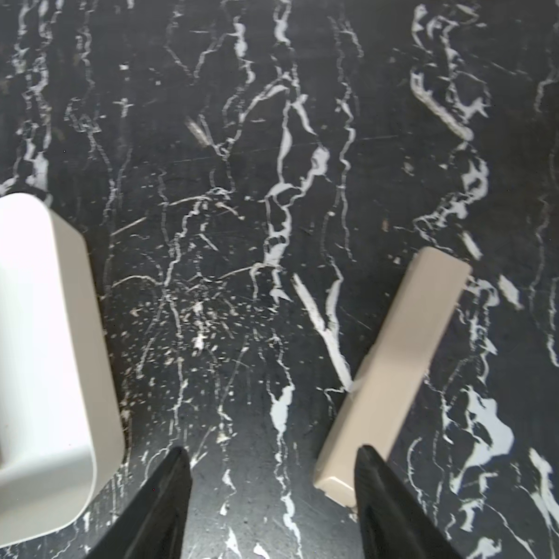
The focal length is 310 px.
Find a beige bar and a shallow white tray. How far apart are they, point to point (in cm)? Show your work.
Beige bar: pixel (378, 402), depth ~ 16.7 cm
Shallow white tray: pixel (17, 255), depth ~ 23.8 cm
Gap in the image plane ~ 26.2 cm
Depth gap = 23.8 - 16.7 = 7.1 cm
Distance = sqrt(gap in the image plane**2 + depth gap**2) = sqrt(26.2**2 + 7.1**2) = 27.1 cm
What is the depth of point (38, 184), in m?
0.25
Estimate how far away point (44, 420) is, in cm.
21.6
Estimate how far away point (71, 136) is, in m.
0.25
